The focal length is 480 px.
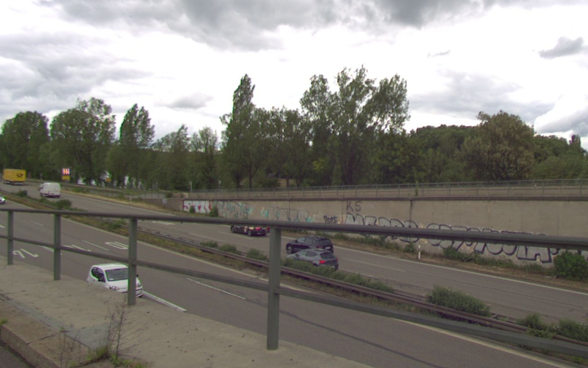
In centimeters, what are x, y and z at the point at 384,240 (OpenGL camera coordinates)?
(798, -488, -4220)

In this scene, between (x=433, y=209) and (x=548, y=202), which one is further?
(x=433, y=209)

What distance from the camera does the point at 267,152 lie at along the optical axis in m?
65.1

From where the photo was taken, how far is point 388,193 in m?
50.1

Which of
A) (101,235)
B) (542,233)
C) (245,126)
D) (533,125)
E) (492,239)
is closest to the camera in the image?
(542,233)

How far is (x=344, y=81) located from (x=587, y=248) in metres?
42.6

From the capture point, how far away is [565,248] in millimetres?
30504

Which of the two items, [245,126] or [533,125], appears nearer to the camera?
[533,125]

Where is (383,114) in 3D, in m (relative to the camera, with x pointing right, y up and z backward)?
(12.34, 9.27, -65.73)

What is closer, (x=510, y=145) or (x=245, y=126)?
(x=510, y=145)

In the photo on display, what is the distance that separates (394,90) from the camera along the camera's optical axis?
211 ft

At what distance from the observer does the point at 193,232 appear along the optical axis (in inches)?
2041

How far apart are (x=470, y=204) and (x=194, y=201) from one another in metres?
42.0

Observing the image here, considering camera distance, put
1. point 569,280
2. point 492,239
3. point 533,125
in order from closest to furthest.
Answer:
point 569,280, point 492,239, point 533,125

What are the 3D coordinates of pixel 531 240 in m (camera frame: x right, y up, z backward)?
(16.58, -3.87, -32.18)

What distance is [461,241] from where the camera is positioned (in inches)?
1432

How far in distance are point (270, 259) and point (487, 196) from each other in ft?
65.5

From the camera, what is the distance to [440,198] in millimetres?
37723

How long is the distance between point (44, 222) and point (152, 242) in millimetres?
22174

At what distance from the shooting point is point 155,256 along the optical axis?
37206 mm

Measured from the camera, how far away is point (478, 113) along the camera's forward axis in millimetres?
45986

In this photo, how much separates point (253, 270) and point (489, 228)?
17420 millimetres

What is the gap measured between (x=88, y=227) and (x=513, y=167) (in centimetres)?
4328
